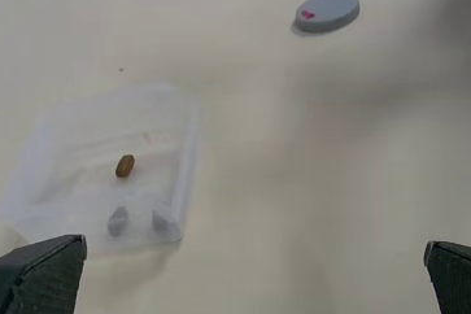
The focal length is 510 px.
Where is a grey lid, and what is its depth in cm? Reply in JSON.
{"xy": [327, 13], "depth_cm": 40.1}
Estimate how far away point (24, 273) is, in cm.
7.6
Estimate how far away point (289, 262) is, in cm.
24.5
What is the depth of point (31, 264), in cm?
8.0
